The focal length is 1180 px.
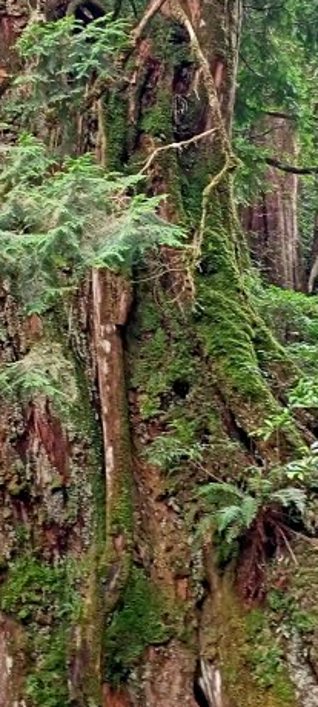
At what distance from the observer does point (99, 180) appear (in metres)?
4.86

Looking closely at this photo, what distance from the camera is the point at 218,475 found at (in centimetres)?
603

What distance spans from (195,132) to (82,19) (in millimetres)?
1050

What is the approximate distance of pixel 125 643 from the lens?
232 inches

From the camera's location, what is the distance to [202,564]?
595 cm

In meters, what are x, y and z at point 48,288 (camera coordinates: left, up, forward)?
(0.44, 0.26, 4.76)

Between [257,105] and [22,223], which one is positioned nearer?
[22,223]

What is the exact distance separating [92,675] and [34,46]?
2.99 meters

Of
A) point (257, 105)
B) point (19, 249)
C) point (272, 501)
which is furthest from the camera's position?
point (257, 105)

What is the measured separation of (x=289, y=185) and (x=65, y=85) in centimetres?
763

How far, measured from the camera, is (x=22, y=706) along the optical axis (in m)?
5.88

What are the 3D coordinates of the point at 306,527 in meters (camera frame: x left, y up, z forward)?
(-0.72, -0.84, 5.86)

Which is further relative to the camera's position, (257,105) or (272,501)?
(257,105)

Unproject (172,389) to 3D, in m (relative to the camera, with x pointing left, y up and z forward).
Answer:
(-0.07, -0.19, 6.31)

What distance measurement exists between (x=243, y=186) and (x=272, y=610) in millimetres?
4053

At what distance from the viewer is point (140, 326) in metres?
6.47

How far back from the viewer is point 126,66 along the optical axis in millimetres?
6791

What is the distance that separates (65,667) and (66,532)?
678mm

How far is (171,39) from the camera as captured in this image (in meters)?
6.84

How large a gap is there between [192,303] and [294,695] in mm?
2083

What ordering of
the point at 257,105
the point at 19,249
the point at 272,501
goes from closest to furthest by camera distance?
the point at 19,249 < the point at 272,501 < the point at 257,105

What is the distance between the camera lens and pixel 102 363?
6.40 meters

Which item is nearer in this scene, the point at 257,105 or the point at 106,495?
the point at 106,495
